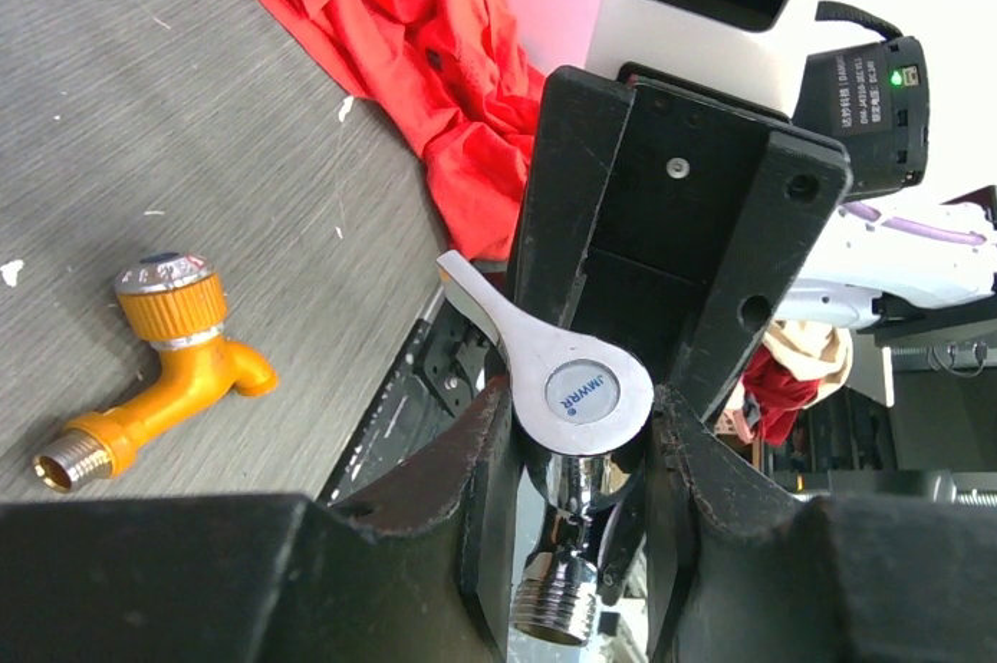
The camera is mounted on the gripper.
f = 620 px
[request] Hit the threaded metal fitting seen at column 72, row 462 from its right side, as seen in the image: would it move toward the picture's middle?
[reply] no
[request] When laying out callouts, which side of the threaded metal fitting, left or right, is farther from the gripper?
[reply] left
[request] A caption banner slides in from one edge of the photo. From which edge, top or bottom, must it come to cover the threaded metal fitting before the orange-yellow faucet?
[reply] bottom
